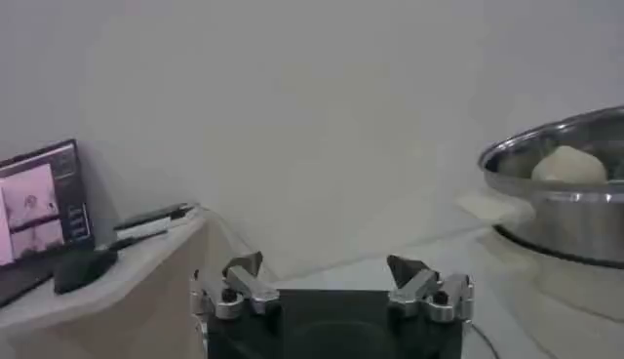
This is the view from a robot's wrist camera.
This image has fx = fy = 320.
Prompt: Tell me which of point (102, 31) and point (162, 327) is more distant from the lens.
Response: point (162, 327)

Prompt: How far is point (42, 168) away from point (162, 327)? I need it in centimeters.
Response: 47.7

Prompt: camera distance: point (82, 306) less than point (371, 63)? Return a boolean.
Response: true

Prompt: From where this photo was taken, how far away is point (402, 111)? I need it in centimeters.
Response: 64.5

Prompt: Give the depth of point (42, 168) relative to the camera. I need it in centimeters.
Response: 72.6

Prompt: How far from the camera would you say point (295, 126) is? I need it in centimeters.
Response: 67.6

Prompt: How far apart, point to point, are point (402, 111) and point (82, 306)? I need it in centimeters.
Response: 61.1

